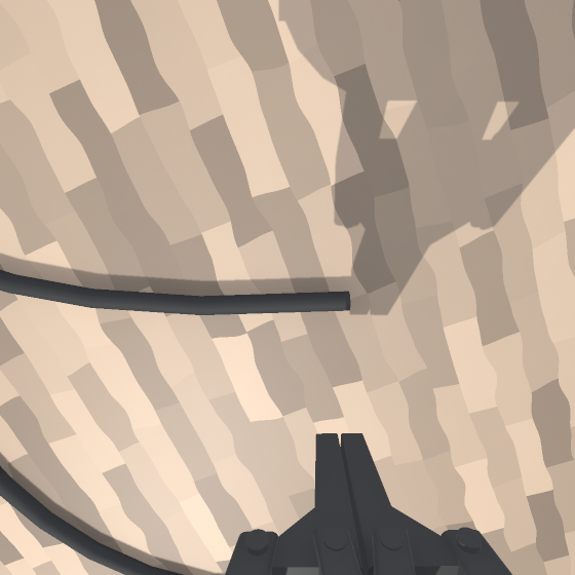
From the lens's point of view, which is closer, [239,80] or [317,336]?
[239,80]

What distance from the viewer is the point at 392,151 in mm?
126

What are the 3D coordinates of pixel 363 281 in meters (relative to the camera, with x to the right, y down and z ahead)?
(0.026, -0.002, 0.140)

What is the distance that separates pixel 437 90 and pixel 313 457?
0.14 m

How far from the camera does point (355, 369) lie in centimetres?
15.0

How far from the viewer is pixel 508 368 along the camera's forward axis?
150 mm

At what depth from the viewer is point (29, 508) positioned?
0.545 feet

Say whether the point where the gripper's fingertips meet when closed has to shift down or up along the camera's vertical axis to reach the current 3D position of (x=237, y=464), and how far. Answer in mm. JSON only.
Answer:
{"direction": "down", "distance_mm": 23}

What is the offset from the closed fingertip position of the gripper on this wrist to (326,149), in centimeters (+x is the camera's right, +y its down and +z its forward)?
(-0.3, -9.1, 1.0)

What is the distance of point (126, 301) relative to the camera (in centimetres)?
13.6

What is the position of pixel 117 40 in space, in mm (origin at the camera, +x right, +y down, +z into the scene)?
(-49, -71, 117)

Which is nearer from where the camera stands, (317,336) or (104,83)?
(104,83)

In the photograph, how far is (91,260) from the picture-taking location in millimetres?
138

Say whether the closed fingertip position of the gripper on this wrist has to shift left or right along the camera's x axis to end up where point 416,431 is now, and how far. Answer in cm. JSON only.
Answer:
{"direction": "right", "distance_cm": 3.6}

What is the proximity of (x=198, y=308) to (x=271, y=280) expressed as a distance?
26mm

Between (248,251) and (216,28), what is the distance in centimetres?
6.5

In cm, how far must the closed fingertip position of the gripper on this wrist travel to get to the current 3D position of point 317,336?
4.4

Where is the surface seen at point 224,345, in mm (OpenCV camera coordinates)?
(-23, 21, 148)

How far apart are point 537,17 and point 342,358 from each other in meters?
0.12

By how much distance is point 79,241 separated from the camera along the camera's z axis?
13.6 cm

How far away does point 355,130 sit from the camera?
12.4 cm

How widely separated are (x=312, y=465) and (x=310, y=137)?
12.5 centimetres

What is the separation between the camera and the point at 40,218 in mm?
134

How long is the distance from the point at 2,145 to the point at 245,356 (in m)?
0.10
